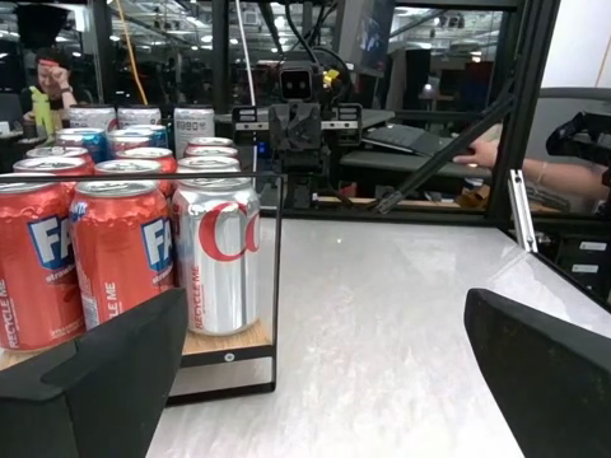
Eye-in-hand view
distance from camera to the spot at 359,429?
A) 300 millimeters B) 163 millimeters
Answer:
A
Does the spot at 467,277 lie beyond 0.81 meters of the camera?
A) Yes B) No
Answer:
B
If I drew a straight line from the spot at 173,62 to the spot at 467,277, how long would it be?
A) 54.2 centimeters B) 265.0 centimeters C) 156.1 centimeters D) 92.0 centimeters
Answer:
B
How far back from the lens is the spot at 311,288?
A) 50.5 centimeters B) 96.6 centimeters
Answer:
A
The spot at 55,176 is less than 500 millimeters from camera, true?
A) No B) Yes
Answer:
B
